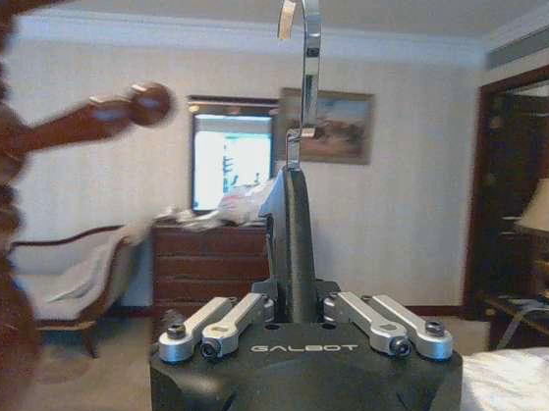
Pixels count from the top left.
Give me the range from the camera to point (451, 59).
3.40m
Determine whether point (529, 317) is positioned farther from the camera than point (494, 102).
no
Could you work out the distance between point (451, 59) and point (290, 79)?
1.45m
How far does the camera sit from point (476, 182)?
3.43m
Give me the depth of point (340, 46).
3.29m
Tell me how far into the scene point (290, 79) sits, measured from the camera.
3.28m
